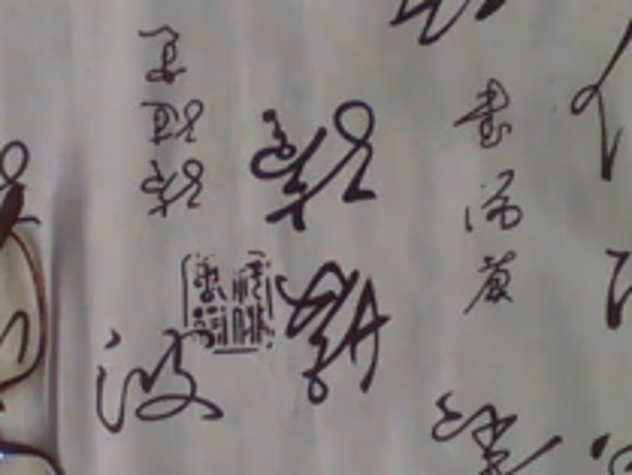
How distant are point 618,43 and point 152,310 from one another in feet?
0.544

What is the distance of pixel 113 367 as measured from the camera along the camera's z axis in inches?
16.54

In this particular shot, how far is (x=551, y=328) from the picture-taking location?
1.387 feet

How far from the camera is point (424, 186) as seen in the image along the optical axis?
42.2 cm

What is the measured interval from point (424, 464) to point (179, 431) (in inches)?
3.01

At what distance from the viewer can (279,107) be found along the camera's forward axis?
42.2cm

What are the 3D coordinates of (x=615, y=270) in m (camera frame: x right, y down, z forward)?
(0.093, 0.010, 0.423)

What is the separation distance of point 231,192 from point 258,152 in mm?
15

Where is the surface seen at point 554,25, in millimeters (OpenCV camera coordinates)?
(74, -65, 423)

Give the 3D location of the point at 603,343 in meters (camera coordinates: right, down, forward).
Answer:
(0.089, 0.033, 0.423)

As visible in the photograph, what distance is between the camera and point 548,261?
0.423 m

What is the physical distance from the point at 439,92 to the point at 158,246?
0.099m

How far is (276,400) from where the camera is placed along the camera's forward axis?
421 millimetres

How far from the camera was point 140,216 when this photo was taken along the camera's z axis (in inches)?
16.58

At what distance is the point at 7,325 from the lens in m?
0.419

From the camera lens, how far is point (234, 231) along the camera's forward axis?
16.60 inches

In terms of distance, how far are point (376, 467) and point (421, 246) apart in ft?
0.229

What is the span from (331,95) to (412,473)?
120 millimetres
